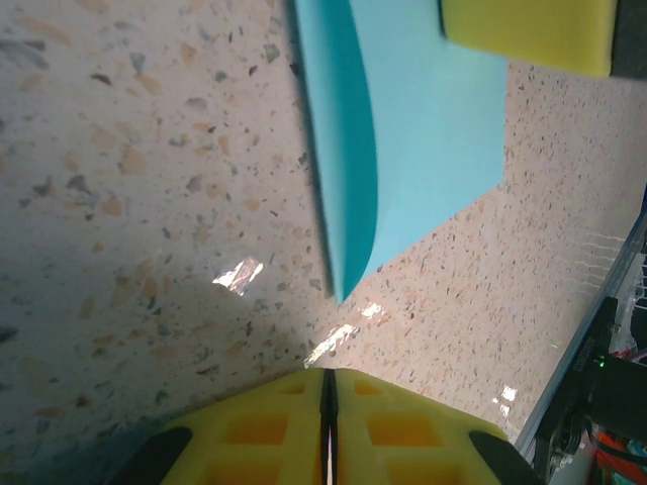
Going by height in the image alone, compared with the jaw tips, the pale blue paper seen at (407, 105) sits higher.
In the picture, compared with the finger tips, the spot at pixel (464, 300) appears higher.
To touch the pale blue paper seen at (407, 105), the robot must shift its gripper 1.9 centimetres to the right, 5.8 centimetres up and 3.7 centimetres forward.
